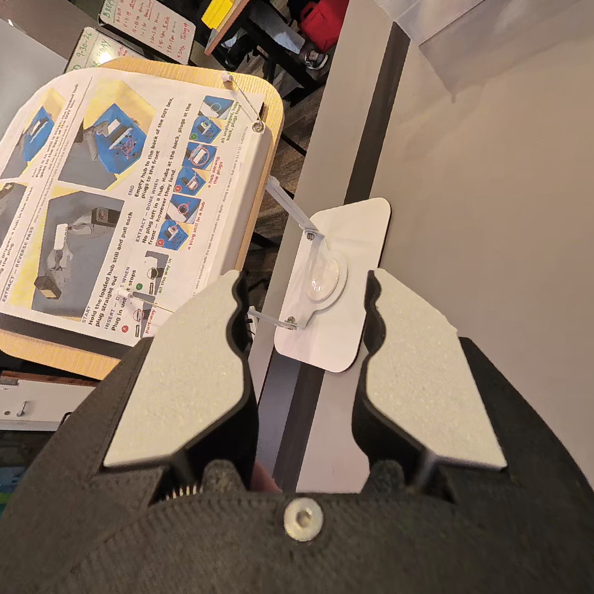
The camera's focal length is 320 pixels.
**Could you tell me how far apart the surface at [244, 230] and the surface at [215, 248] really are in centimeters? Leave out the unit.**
3.3

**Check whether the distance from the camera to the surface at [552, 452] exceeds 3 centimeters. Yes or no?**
Yes

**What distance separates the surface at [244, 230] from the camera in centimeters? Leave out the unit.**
30.6

